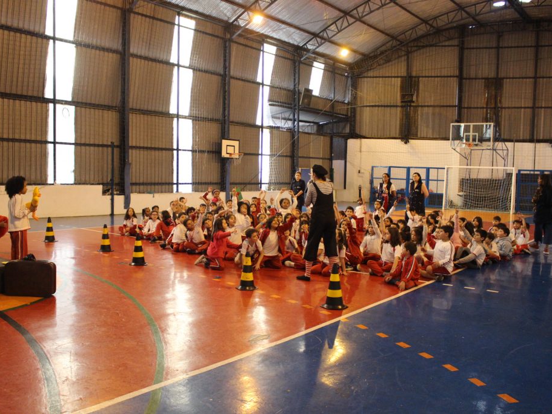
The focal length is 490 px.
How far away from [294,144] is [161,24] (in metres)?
10.8

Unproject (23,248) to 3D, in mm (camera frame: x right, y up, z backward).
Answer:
(-4489, -732, -8587)

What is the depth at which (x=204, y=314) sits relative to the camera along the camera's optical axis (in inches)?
243

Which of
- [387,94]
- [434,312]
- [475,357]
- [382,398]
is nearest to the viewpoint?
[382,398]

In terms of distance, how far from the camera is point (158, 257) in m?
10.2

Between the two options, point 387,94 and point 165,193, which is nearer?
point 165,193

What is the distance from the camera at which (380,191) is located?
552 inches

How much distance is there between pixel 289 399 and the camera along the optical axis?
389 centimetres

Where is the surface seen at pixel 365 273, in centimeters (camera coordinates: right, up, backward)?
(168, -124, -915)

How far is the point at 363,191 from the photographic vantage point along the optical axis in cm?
3201

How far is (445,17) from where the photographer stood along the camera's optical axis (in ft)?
94.9

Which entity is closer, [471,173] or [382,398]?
[382,398]

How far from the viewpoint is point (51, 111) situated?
18.4m

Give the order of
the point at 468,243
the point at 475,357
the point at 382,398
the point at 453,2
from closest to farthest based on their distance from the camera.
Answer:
the point at 382,398
the point at 475,357
the point at 468,243
the point at 453,2

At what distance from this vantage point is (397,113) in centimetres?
3144

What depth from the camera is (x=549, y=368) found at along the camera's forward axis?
4.70m

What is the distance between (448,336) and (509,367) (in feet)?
3.01

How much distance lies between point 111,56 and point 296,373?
61.4ft

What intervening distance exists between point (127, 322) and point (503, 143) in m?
27.8

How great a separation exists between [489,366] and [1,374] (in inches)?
177

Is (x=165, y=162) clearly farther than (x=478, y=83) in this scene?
No

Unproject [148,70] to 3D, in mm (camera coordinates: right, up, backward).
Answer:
(-5590, 5987, -21294)

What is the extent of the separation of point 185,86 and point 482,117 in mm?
18160
